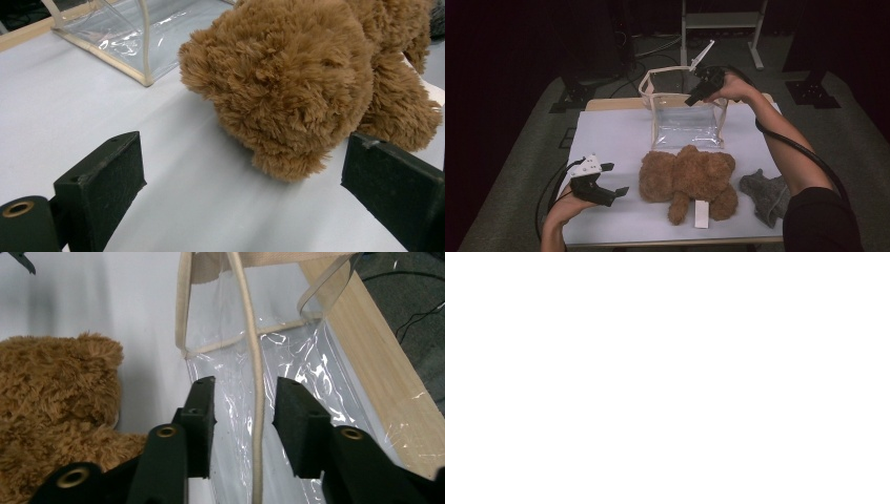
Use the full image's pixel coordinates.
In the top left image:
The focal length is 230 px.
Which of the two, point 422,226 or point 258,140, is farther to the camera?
point 258,140

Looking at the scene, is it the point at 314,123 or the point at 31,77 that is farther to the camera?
the point at 31,77

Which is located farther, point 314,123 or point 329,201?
point 329,201

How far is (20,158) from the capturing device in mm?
206

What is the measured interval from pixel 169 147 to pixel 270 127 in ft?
0.354

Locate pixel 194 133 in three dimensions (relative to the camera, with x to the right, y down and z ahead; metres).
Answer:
(-0.028, 0.008, 0.229)

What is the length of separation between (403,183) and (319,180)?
139 mm

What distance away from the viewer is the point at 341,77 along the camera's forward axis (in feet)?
0.448

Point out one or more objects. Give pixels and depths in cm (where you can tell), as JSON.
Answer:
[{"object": "brown teddy bear", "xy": [294, 83], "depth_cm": 13.6}, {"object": "clear plastic bag", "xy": [120, 32]}]

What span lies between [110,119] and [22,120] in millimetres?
90

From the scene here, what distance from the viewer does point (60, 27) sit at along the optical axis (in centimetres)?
33.0

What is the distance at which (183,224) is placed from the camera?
17.5 centimetres

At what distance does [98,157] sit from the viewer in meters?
0.073

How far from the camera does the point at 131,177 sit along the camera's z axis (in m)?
0.084

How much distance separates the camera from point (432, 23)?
0.325m

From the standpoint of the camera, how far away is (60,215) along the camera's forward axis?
0.197 ft

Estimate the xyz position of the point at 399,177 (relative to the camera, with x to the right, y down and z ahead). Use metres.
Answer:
(0.055, 0.016, 0.070)

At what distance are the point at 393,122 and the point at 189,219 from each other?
7.30 inches
